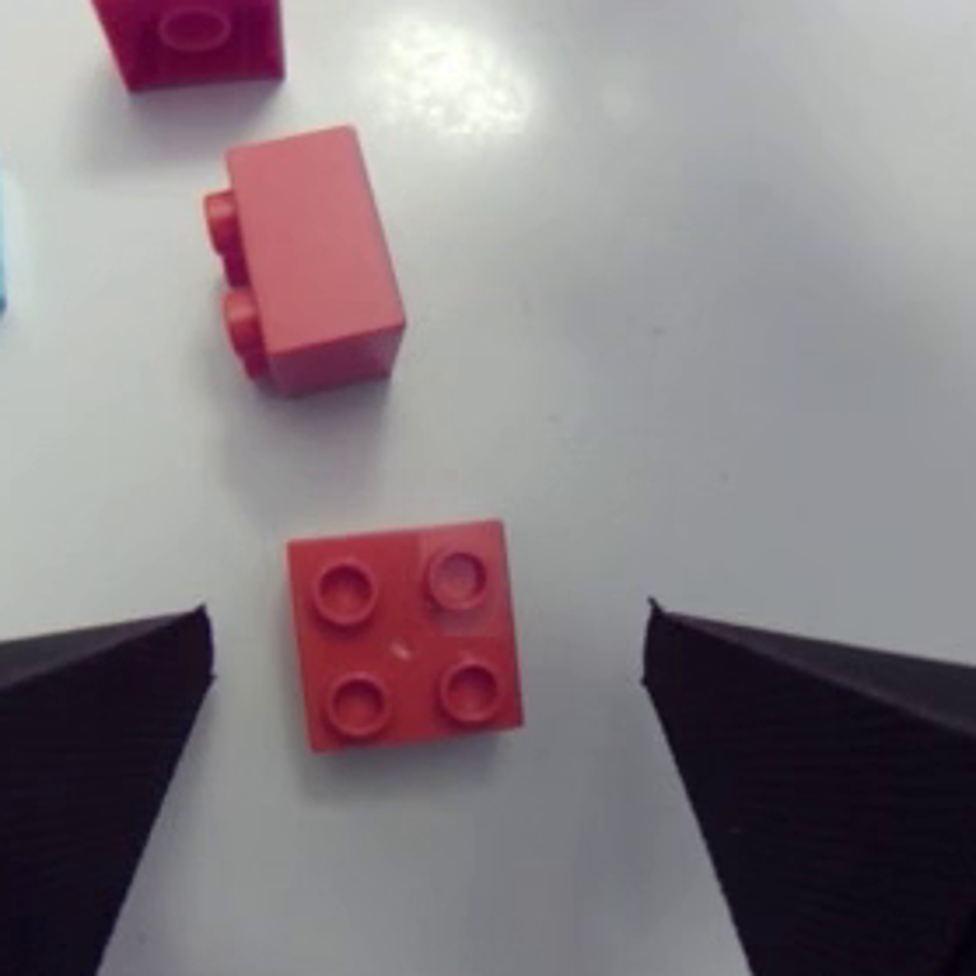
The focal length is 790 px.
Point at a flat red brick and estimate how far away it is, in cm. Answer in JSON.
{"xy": [400, 631], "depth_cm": 11.0}
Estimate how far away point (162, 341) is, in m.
0.132
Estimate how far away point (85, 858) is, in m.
0.069
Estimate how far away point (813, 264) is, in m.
0.147
